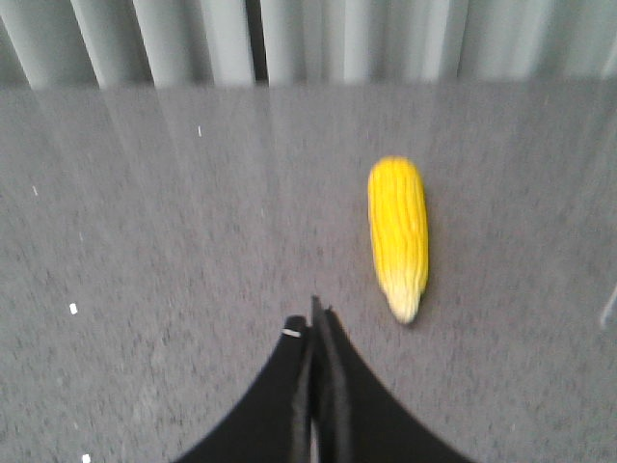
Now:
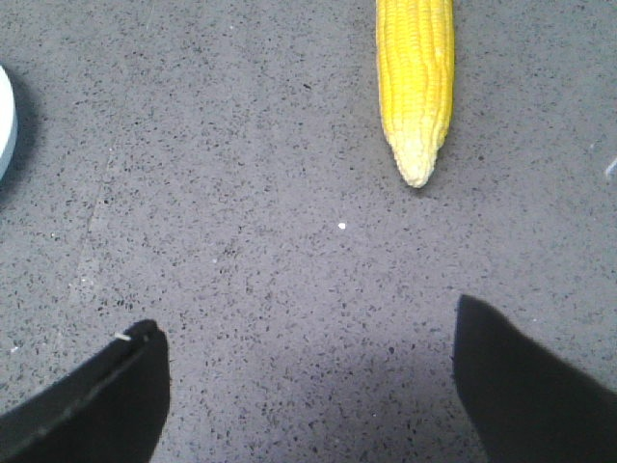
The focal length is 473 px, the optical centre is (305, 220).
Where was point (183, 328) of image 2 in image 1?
hidden
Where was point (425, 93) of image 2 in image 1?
[406, 251]
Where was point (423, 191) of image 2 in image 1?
[413, 327]
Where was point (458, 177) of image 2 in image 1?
[440, 315]
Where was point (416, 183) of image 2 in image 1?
[406, 319]
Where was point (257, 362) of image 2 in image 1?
out of view
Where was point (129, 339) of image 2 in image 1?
on the gripper
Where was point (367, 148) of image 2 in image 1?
[367, 294]
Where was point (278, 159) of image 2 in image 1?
[298, 305]
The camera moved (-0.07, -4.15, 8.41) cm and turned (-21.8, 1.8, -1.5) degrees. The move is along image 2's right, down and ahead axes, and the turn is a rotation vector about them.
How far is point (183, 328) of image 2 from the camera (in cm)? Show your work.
Same point in image 1: hidden, so can't triangulate
Depth by eye: about 25.4 cm
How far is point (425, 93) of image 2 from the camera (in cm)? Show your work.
Same point in image 1: (406, 251)
Lens distortion: small
With the camera's turn undone = (406, 251) rotated by (21.8, -1.8, 1.5) degrees = (396, 69)
Shift in x = 396 - 425 = -29 px
Pixels from centre = 396 - 305 = 91 px
Depth = (focal length * move right - pixels from centre * move ahead) / shift = (473 * (-0.07) - 91 * 8.41) / (-29) = (-33.11 - 765.31) / (-29) = -798.42 / (-29) = 27.5 cm
